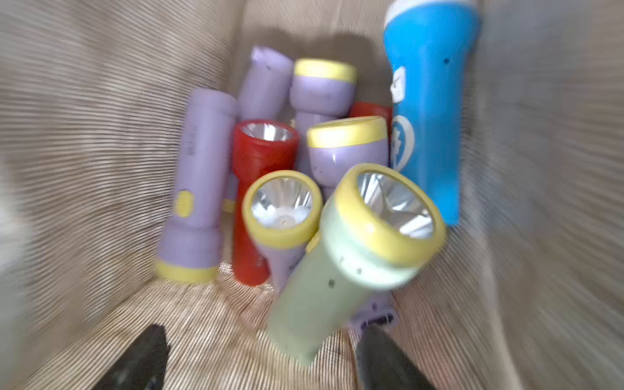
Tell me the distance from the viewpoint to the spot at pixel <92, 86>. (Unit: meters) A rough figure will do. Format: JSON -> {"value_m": 0.12}
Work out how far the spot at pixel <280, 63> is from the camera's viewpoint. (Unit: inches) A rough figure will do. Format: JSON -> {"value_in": 8}
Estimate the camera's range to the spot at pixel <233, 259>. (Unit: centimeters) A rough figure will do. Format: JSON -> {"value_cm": 20}
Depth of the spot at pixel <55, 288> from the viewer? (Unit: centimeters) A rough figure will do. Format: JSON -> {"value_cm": 12}
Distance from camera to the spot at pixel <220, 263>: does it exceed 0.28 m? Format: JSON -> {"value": false}
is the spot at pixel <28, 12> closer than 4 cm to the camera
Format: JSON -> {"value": false}
